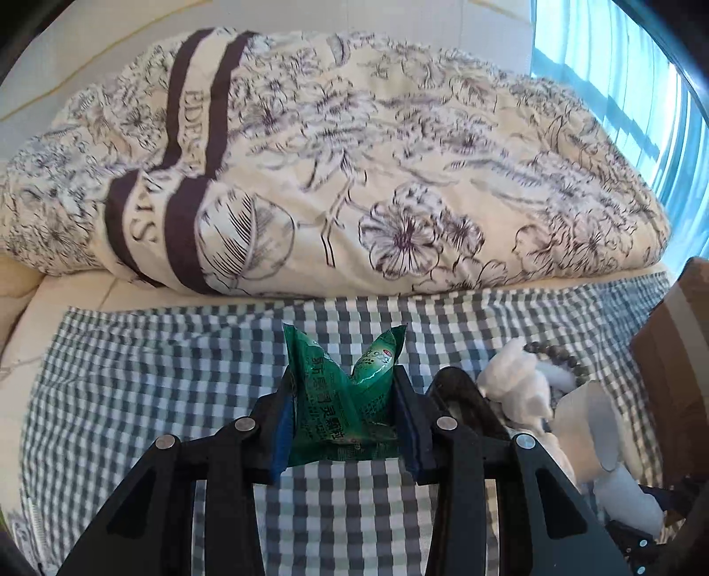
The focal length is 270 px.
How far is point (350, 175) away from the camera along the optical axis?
0.26 meters

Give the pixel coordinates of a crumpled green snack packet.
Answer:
(344, 408)

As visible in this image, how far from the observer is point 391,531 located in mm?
131

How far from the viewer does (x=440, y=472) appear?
0.209 ft

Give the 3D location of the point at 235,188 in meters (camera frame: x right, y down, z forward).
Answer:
(-0.109, -0.117, 0.242)

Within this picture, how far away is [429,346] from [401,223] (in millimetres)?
109

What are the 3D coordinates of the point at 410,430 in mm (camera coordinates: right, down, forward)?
(21, 39, 77)

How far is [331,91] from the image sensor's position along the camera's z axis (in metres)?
0.36

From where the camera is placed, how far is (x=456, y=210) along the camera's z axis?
0.771 ft

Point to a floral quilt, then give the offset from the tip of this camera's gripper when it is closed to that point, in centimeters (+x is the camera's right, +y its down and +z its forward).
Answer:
(355, 177), offset (1.2, -16.3, 12.7)

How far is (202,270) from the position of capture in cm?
22.5

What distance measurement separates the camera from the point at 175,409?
0.612ft

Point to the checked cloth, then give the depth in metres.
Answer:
(155, 399), 0.189 metres

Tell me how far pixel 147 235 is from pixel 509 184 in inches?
14.97

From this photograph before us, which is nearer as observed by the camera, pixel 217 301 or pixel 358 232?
pixel 358 232

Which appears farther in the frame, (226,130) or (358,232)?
(226,130)

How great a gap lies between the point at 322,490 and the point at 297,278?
0.17 m

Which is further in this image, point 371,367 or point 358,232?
point 358,232

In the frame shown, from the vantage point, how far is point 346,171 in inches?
10.47

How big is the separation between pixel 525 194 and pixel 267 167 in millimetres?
297
